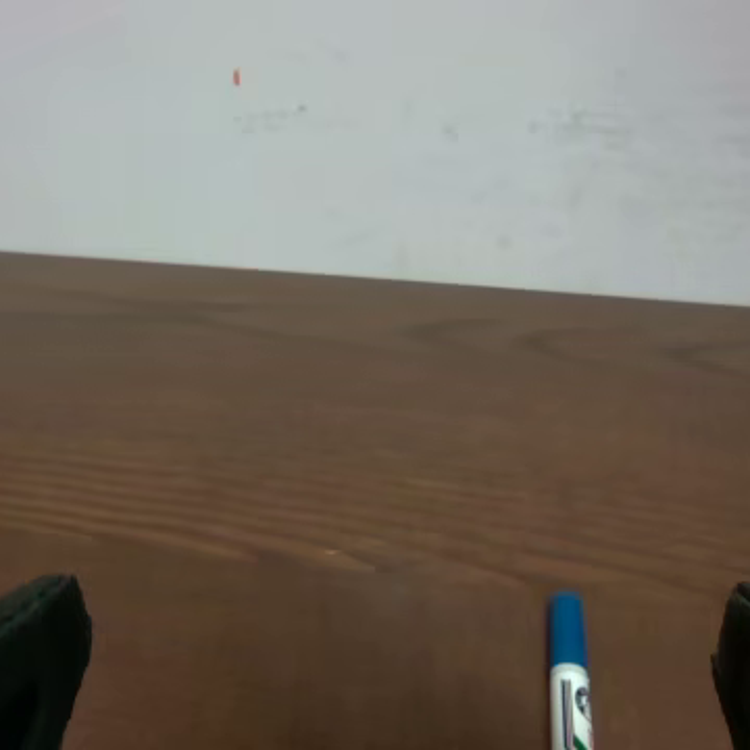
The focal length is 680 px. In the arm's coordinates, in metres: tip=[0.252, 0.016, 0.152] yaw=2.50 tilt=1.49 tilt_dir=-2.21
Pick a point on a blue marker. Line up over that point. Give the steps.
Blue marker: pixel (569, 684)
Spot straight below the gripper: below the image
Offset right in the image ≈ 0.073 m
Offset up in the image ≈ 0.097 m
Image right, in the arm's axes = (cos(yaw), sin(yaw)) = (cos(2.50), sin(2.50)) = (-0.801, 0.598)
Image up, in the arm's axes = (-sin(yaw), cos(yaw)) = (-0.598, -0.801)
Move = offset right × image right + offset up × image up = 0.073 × (-0.801, 0.598) + 0.097 × (-0.598, -0.801) = (-0.116, -0.034) m
Target = tip + move = (0.252, 0.016) + (-0.116, -0.034) = (0.136, -0.018) m
Distance to move = √((-0.116)² + (-0.034)²) = 0.121 m
Lined up before moving (within 0.02 m)? 0.121 ≥ 0.02, so no
